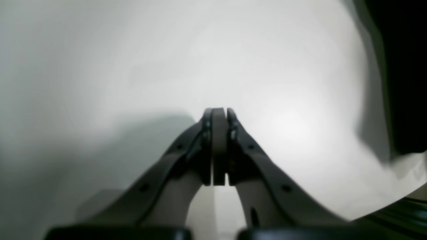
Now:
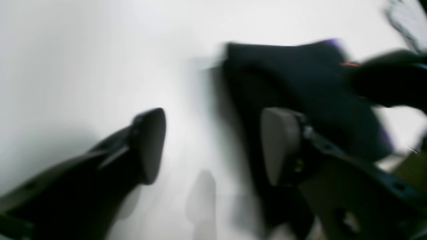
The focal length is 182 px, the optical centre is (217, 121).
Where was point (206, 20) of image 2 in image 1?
out of view
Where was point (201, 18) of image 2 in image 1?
out of view
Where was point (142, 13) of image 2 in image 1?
out of view
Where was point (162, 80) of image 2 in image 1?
out of view
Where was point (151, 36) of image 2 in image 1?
out of view
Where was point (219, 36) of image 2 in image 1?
out of view
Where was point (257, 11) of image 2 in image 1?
out of view
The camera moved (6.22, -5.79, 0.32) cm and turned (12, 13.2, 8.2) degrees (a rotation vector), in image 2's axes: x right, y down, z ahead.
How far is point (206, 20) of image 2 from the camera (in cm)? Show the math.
Match in image 1: out of view, so can't triangulate
Estimated depth ≈ 23.6 cm
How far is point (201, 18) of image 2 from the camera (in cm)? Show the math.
Match in image 1: out of view, so can't triangulate
Estimated depth ≈ 23.5 cm
